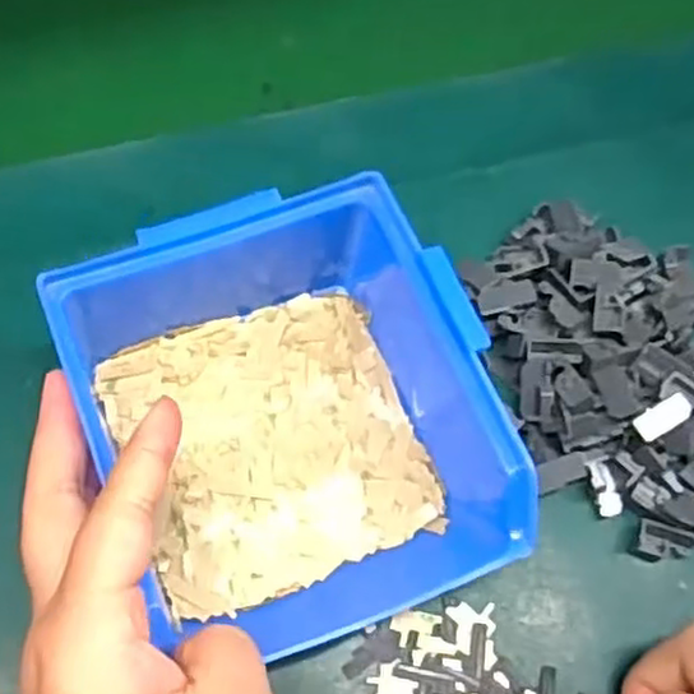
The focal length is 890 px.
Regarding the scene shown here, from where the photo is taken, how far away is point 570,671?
30.9 centimetres

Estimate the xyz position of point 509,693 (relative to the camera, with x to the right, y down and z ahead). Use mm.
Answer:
(55, 119, 300)

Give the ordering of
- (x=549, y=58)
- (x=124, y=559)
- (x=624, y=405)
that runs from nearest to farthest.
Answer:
(x=124, y=559), (x=624, y=405), (x=549, y=58)

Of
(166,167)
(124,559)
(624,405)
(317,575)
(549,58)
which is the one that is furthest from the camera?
(549,58)

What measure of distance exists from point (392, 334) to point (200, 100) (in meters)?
0.142

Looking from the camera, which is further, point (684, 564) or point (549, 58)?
point (549, 58)

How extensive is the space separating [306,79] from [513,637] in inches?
10.13

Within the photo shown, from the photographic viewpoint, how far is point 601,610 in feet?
1.054

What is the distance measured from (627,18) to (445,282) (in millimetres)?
223

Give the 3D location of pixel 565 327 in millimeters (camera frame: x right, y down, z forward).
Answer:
(81, -6, 343)

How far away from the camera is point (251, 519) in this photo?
0.979 feet

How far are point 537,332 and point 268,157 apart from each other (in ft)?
0.449

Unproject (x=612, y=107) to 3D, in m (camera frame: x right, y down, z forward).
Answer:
(0.116, -0.104, 0.415)

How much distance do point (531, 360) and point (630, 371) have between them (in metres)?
0.037

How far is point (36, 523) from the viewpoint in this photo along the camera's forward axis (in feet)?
0.789

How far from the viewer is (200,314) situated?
34.0cm

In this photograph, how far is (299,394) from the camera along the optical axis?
32.7cm

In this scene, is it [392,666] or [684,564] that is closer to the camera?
[392,666]

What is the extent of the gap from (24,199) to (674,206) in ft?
0.902

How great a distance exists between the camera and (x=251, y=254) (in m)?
0.342

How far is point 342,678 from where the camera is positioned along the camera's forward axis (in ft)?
0.967

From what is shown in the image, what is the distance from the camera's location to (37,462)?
9.91 inches

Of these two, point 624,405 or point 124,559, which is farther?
point 624,405
